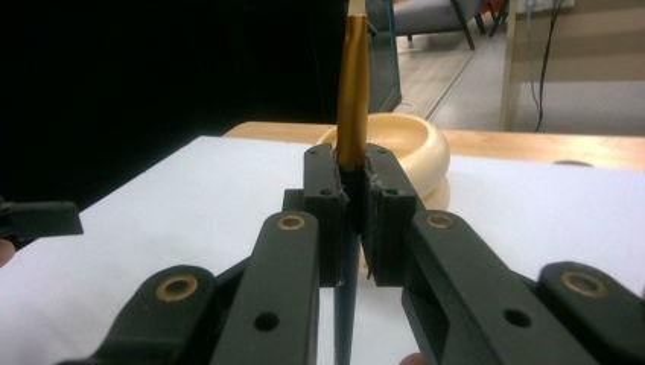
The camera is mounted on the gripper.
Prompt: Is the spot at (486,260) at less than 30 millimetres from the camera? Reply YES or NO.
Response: NO

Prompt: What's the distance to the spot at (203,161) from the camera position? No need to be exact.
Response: 509 millimetres

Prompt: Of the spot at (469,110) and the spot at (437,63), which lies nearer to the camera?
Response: the spot at (469,110)

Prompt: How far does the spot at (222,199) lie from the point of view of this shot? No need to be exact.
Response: 405 millimetres

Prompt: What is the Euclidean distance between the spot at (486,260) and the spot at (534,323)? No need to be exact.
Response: 16 millimetres

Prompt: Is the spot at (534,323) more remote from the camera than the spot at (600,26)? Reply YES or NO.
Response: NO

